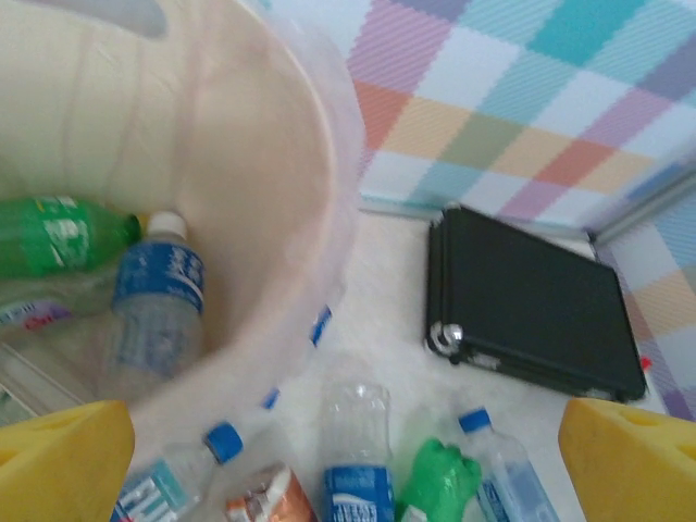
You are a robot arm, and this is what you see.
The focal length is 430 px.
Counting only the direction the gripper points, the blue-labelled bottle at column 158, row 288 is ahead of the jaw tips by 19.4 centimeters.
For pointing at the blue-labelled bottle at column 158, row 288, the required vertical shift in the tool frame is down.
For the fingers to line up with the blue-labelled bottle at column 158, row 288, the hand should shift 13.0 centimeters left.
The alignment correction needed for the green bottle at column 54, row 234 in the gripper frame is 20.9 centimeters left and 4.4 centimeters down.
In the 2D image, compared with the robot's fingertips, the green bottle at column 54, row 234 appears higher.
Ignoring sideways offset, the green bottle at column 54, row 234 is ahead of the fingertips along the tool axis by 21.8 centimeters.
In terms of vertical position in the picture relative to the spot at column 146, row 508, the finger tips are further up.
